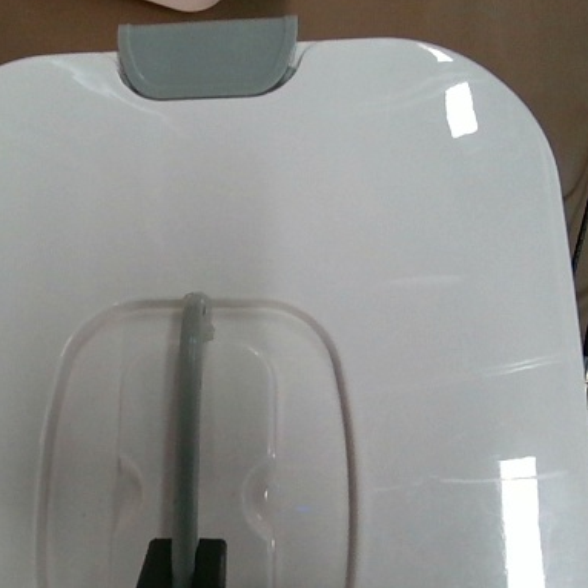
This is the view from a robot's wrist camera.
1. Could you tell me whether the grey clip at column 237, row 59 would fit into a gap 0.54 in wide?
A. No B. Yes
A.
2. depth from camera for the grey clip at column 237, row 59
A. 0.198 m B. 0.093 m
A.
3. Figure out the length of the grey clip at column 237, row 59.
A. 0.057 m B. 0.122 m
A.
